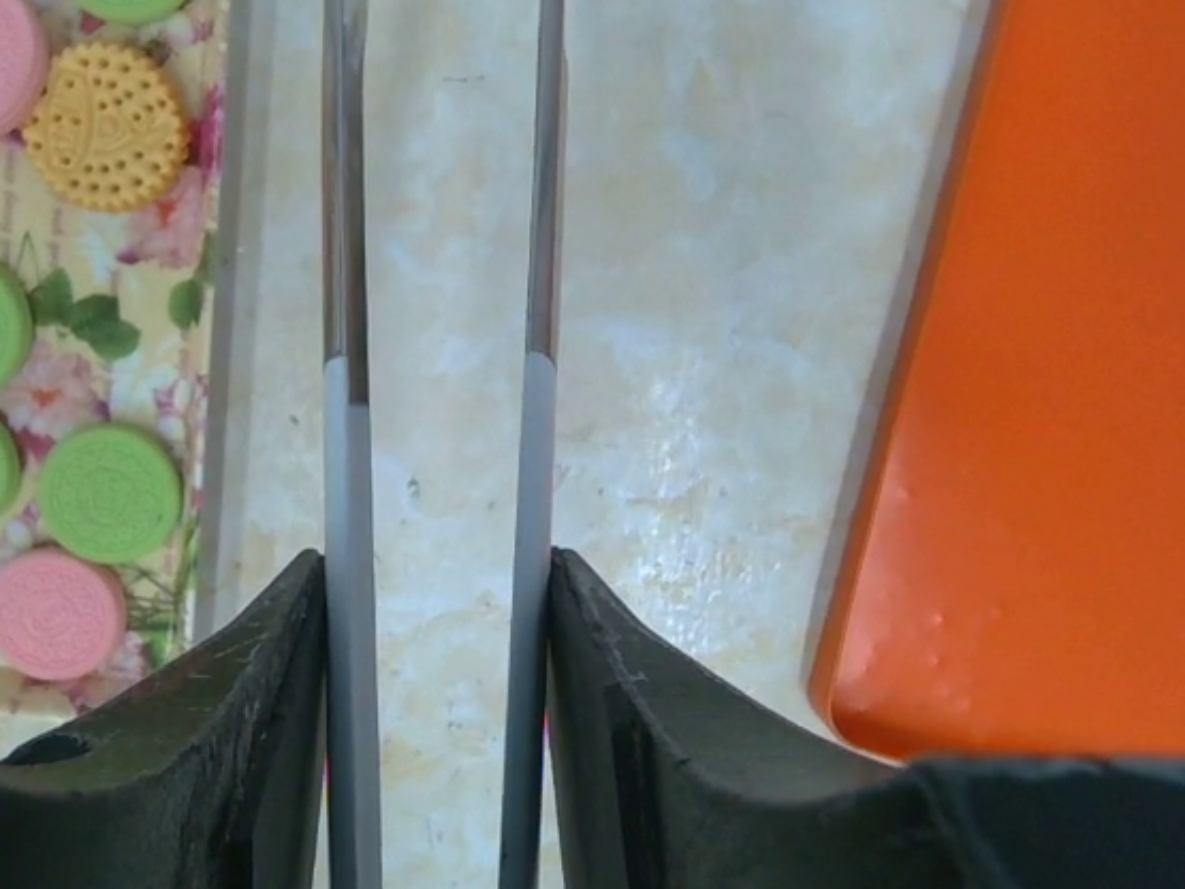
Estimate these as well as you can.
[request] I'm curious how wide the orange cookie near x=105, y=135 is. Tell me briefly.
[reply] Just about 4.4 cm.
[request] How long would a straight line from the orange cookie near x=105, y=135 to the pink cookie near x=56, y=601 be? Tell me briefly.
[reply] Somewhere around 14.6 cm.
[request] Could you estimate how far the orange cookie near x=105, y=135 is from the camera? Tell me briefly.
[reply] Roughly 27.0 cm.
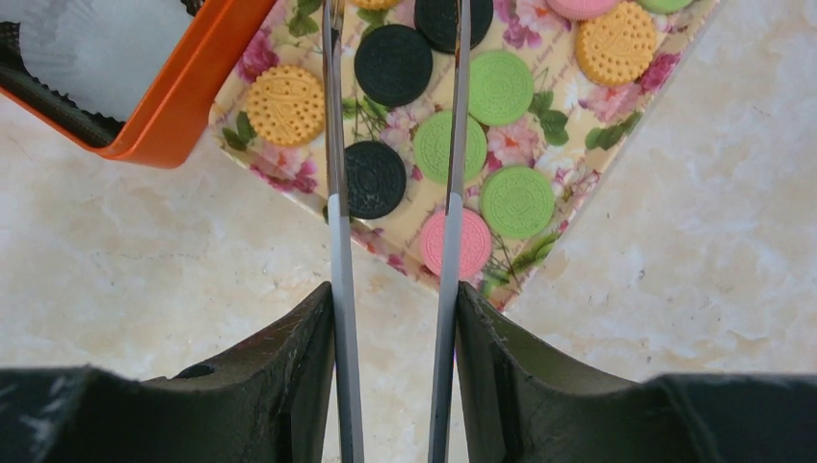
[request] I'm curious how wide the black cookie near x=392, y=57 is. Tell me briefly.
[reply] Just about 4.5 cm.
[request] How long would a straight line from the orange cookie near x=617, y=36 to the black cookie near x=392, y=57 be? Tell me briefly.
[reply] Somewhere around 13.4 cm.
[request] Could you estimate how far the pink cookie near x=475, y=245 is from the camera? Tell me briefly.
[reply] Roughly 25.4 cm.
